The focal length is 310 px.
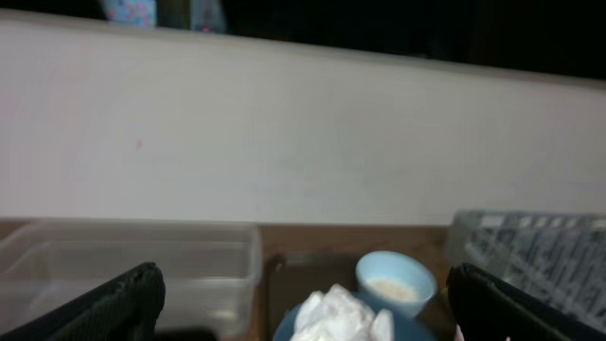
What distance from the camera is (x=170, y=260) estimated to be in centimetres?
47.2

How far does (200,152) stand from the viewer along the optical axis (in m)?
0.61

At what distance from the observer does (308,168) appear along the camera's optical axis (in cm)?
66.2

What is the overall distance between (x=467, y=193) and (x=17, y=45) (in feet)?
3.11

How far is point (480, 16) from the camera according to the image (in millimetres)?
642

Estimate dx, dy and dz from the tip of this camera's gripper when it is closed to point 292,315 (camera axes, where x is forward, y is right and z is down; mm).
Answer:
(292, -16, 149)

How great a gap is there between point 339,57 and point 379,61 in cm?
8.3

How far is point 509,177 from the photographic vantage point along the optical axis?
753 mm

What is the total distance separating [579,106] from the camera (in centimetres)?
71.8

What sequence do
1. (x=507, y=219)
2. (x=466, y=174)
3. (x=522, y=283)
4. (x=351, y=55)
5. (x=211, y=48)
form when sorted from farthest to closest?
(x=466, y=174), (x=507, y=219), (x=351, y=55), (x=211, y=48), (x=522, y=283)

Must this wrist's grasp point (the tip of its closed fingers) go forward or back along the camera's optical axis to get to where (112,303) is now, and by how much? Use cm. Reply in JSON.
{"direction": "back", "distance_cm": 2.2}

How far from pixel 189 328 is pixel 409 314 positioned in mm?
305

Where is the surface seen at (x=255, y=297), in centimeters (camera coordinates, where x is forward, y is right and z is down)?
(47.0, -7.7, 19.4)

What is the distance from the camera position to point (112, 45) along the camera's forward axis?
1.736 feet

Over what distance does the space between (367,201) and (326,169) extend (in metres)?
0.13

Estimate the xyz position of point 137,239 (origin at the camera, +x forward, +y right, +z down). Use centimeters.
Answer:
(46.2, -25.3, 10.3)

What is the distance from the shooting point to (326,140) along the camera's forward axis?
2.124 ft

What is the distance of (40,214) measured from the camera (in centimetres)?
60.7

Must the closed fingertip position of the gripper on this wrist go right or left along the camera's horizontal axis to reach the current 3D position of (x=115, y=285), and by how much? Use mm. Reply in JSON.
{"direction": "left", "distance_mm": 47}

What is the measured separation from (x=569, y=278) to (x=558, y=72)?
46.3cm

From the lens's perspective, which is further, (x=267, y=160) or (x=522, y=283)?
(x=267, y=160)

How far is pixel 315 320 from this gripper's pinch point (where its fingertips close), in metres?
0.31

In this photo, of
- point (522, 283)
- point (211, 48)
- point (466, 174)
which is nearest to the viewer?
point (522, 283)

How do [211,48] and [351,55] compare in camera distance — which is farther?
[351,55]

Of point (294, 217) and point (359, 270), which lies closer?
point (359, 270)

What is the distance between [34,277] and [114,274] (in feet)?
0.32

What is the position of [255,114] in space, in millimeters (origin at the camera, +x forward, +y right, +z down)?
(606, -99, -112)
